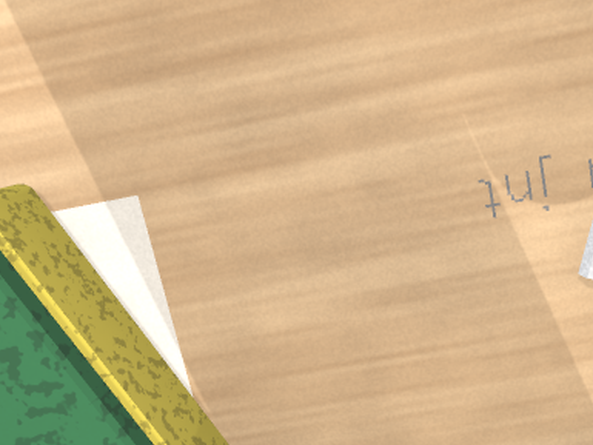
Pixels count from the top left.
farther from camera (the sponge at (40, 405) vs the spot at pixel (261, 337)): the spot at pixel (261, 337)
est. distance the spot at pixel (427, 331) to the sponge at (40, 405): 3.1 in
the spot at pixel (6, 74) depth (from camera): 5.1 in
